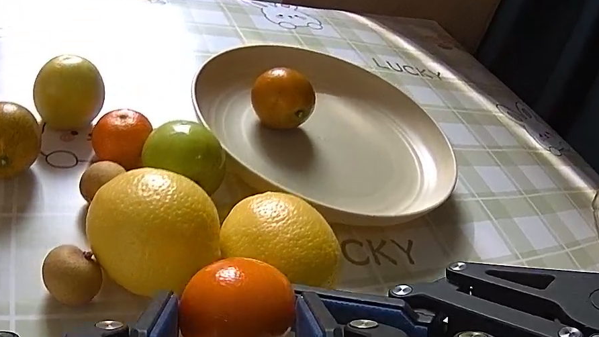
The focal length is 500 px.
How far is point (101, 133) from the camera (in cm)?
27.4
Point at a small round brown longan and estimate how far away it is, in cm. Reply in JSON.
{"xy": [72, 275], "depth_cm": 20.2}
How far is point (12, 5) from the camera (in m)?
0.414
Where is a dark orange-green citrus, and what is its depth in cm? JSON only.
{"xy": [3, 141], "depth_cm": 23.4}
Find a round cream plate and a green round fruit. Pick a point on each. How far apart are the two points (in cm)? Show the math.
Round cream plate: pixel (379, 188), depth: about 32.7 cm
Green round fruit: pixel (185, 154), depth: about 25.4 cm
Offset in the image plane: about 12.4 cm
Depth offset = 32.7 - 25.4 = 7.3 cm
Total distance = sqrt(offset in the image plane^2 + depth offset^2) = sqrt(12.4^2 + 7.3^2) = 14.4 cm
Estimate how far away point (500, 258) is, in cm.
30.8
